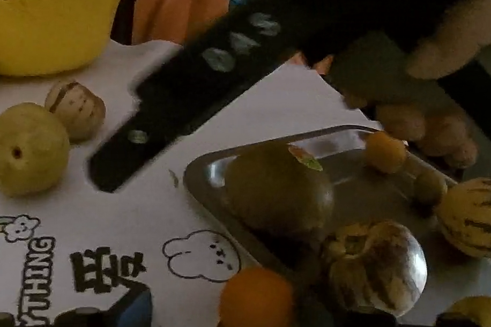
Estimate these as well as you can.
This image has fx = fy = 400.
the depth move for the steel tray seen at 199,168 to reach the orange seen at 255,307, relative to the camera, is closer
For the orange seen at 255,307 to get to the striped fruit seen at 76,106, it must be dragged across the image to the left.
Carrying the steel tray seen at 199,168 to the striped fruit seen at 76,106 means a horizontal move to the left in the frame.
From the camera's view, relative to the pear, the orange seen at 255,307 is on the right.
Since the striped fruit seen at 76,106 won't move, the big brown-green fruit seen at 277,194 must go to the left in the image to meet it.
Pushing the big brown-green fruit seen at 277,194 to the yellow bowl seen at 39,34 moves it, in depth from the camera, farther
